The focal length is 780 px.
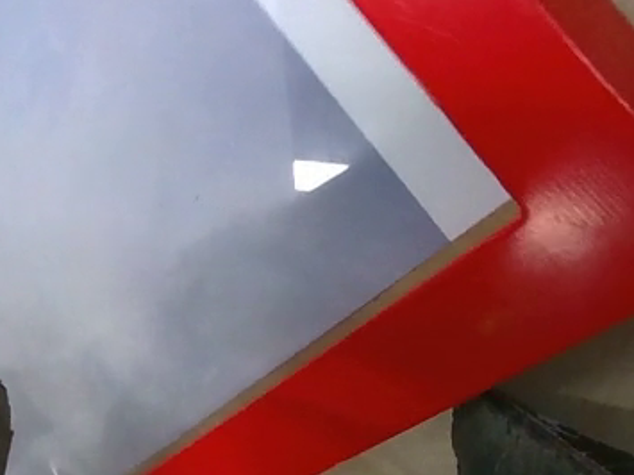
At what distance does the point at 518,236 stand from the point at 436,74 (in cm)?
2.6

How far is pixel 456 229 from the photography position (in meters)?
0.14

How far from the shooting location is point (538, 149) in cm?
11.0

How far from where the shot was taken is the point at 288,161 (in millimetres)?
153

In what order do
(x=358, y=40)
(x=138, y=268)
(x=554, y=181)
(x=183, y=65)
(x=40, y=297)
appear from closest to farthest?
(x=554, y=181) < (x=358, y=40) < (x=183, y=65) < (x=138, y=268) < (x=40, y=297)

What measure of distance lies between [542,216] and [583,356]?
1.40 inches

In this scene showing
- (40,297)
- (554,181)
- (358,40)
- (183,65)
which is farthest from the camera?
(40,297)

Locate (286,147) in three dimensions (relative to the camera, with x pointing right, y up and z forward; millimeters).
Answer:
(-6, 18, 152)

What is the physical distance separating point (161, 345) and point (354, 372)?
0.07 meters

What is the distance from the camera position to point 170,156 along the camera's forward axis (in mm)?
172

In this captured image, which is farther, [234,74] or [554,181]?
[234,74]

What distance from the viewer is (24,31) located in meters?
0.18

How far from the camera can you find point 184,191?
0.571 ft

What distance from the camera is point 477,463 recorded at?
0.13 meters

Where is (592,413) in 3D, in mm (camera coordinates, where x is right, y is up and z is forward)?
(48, -31, 140)

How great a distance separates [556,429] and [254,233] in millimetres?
75

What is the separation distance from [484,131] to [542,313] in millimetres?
29

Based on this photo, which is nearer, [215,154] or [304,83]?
[304,83]

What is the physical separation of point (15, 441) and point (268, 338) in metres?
0.16

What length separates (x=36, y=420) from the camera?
0.26 meters

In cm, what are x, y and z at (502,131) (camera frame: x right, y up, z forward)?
(2.6, 1.5, 11.2)

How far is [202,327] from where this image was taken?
0.19m

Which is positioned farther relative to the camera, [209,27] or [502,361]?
[209,27]
